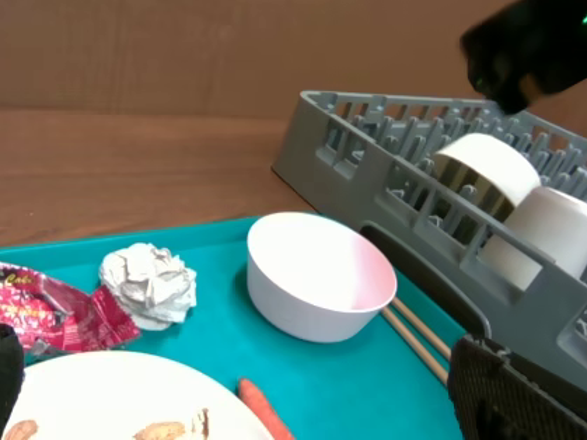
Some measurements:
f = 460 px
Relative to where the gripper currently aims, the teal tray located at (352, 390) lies 8.0 cm right and 18.9 cm down.
